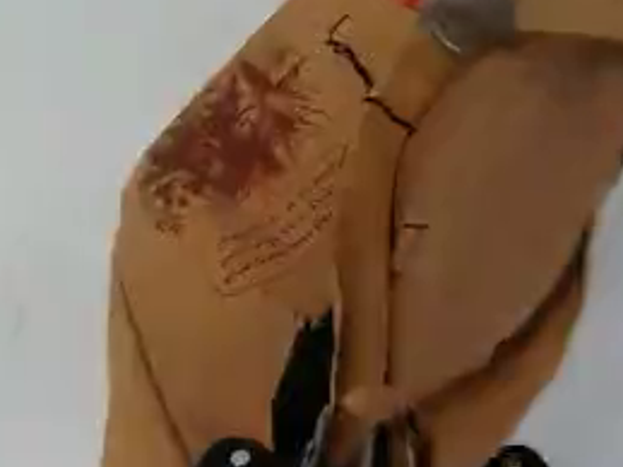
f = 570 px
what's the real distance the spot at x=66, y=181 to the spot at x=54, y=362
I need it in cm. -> It comes to 15.0 centimetres.
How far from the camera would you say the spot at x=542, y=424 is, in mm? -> 432 millimetres.
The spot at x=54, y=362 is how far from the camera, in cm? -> Roughly 48.1 centimetres from the viewpoint.
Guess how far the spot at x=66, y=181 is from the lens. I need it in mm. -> Roughly 431 millimetres from the viewpoint.
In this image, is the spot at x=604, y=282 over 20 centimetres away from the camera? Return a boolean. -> True
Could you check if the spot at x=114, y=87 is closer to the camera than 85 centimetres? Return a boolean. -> True
